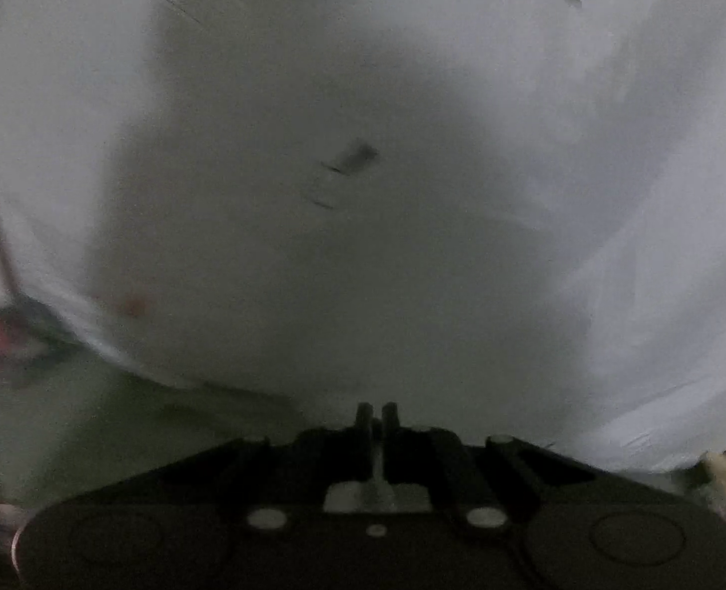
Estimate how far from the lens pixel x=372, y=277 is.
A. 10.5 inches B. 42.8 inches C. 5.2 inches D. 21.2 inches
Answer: A.
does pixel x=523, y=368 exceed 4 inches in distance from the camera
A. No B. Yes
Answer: B.
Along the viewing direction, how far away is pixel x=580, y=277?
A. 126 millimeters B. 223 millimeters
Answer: B.
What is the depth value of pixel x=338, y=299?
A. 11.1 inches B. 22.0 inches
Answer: A.
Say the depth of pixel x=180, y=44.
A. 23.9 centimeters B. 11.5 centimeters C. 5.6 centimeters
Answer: A.
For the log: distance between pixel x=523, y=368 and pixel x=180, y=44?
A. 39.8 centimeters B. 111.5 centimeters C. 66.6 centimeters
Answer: A.
